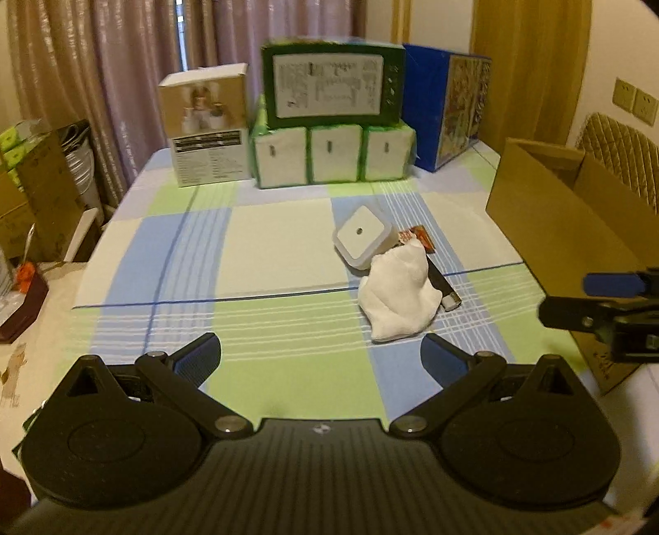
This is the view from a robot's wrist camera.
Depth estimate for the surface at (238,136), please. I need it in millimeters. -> 440
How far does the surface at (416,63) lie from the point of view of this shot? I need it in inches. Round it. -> 17
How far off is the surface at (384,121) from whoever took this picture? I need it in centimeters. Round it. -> 43
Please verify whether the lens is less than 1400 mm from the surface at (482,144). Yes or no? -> Yes
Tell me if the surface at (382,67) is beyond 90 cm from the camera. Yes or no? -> No
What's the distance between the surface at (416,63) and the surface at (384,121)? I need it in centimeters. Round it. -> 13
